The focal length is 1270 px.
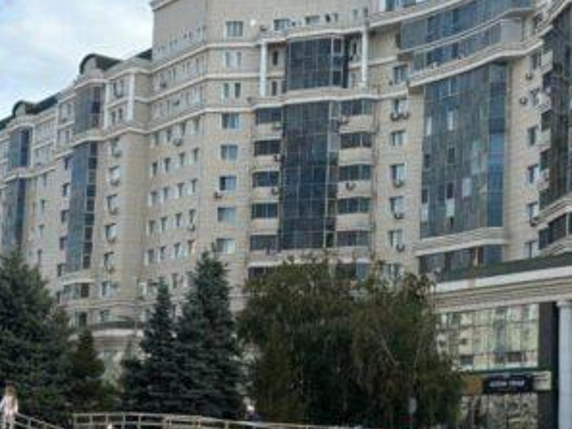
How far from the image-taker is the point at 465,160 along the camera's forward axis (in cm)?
7882

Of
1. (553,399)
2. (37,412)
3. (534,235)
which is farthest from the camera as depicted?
(534,235)

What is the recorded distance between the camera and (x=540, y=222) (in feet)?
229

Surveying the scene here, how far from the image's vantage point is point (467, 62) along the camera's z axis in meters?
79.6

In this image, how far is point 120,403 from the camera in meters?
53.3

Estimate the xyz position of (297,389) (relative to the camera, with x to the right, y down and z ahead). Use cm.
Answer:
(44, 670, 4840)

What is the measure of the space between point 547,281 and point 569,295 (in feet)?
4.28

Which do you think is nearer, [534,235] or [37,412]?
[37,412]

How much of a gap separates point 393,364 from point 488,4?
38281 mm

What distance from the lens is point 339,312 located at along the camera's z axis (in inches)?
1904

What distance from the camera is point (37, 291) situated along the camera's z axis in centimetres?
4579

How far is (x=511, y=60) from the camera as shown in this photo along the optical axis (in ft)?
251

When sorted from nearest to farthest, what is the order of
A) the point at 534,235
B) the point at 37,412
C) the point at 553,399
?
the point at 37,412 → the point at 553,399 → the point at 534,235

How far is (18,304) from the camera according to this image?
149ft

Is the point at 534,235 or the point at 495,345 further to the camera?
the point at 534,235

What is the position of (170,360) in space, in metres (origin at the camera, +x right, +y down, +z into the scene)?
(-4.78, 6.07, 52.81)

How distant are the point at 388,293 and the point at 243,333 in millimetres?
6029

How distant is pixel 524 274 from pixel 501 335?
140 inches

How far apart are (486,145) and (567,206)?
13.5 metres

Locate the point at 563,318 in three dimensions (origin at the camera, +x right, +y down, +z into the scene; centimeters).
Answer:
(1255, 469, 5672)

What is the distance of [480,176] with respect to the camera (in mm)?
77208

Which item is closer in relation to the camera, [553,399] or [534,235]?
[553,399]

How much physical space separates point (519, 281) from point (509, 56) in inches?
840
